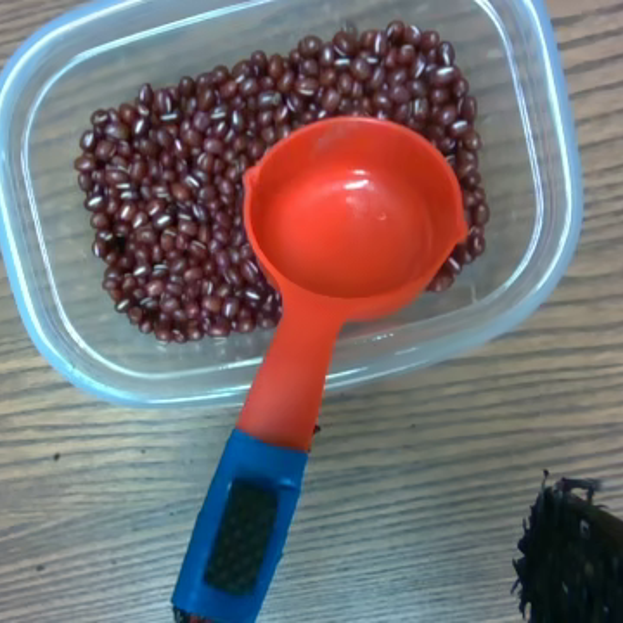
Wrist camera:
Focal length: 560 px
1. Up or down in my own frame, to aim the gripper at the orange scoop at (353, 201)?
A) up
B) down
A
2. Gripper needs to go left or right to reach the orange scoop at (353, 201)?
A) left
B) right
B
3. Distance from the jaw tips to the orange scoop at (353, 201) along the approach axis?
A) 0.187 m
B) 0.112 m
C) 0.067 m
B
